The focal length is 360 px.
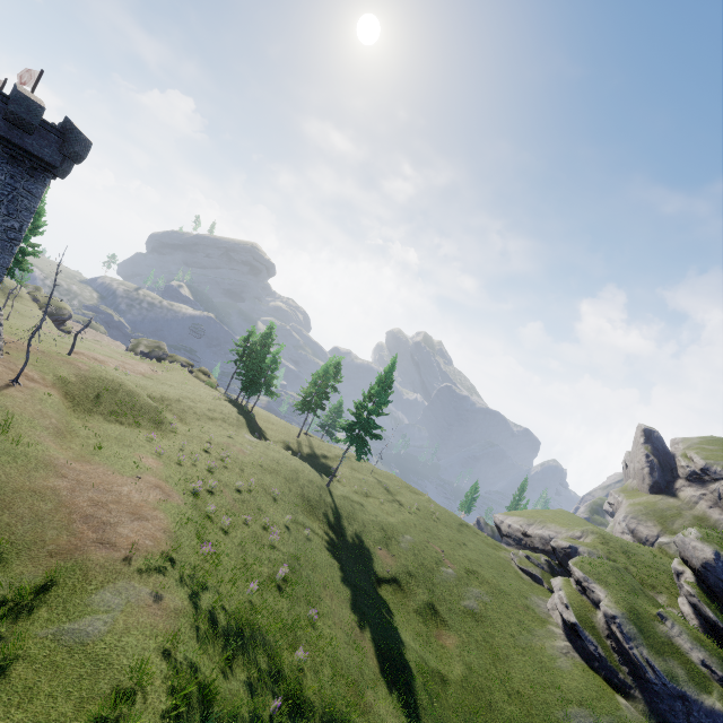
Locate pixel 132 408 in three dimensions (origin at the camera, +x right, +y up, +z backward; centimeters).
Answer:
(-1808, -371, -2858)

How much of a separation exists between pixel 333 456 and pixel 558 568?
1214 inches

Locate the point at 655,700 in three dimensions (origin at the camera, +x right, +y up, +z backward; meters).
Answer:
(20.38, -23.51, -25.03)

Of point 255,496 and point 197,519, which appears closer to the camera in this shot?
point 197,519

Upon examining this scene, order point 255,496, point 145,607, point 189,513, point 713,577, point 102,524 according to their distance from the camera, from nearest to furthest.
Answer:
1. point 145,607
2. point 102,524
3. point 189,513
4. point 255,496
5. point 713,577

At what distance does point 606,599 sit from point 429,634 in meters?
16.4

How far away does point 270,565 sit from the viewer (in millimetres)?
21047

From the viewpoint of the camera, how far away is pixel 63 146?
905 inches

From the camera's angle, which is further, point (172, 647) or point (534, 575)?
point (534, 575)

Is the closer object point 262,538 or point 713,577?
point 262,538

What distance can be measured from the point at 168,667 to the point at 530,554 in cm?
4439

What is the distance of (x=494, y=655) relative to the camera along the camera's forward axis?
26641 mm

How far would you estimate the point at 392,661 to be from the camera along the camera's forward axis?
21.2 meters

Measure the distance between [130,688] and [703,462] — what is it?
74.4 m

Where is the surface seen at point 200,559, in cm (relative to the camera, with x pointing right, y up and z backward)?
(-724, -891, -1625)

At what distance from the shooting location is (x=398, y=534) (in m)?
36.2

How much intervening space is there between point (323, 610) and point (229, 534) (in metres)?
7.11

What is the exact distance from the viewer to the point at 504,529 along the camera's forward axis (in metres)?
54.1

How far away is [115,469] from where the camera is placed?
760 inches

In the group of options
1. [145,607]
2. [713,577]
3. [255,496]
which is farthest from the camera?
[713,577]

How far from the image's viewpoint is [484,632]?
93.8 feet

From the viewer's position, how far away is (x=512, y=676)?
25.3 m

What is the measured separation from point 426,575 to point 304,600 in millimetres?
15395
